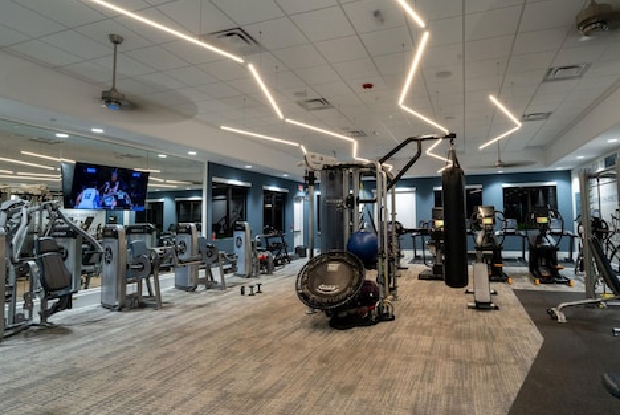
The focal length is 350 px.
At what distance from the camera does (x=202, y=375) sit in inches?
123

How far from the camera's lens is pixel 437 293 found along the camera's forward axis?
5903mm

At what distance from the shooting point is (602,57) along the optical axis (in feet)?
13.9

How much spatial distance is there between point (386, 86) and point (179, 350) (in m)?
4.66

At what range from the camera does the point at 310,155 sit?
17.2 feet

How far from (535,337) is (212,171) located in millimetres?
7975

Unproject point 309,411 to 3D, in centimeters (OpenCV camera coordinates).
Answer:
(2, 139, 243)

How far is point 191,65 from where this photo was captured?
5.11 metres

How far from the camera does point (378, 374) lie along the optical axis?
2.91 meters

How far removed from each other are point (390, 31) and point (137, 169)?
611 centimetres

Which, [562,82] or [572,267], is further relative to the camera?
[572,267]

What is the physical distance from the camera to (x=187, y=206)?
9186 millimetres

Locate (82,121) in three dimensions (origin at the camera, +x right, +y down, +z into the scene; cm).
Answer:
(-345, -135, 585)

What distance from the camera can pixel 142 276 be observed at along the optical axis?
5.84 metres

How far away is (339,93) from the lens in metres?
5.92

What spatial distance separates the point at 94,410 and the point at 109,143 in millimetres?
5587

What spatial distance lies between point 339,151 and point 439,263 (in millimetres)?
4977

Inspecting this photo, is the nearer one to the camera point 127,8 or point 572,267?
point 127,8

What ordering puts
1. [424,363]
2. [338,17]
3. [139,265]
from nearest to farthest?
[424,363], [338,17], [139,265]

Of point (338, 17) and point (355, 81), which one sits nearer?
point (338, 17)

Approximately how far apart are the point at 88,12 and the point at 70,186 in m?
3.44

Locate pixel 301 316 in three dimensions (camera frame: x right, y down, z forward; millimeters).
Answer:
(-75, 1477, 4832)

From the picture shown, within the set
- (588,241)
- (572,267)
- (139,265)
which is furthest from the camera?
(572,267)
